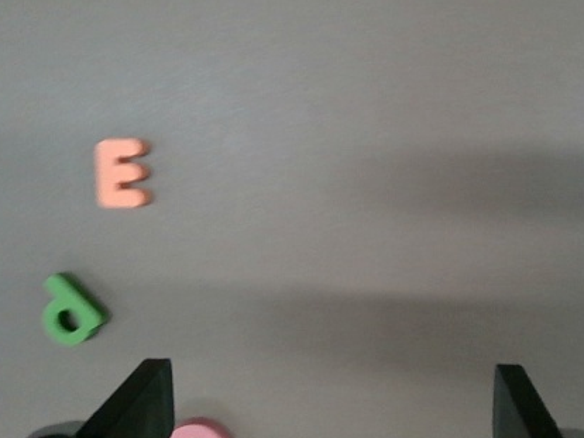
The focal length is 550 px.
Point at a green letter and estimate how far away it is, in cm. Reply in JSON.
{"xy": [72, 311], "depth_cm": 26.5}
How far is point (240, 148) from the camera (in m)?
0.256
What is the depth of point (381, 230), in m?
0.256
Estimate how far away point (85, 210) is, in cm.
26.1
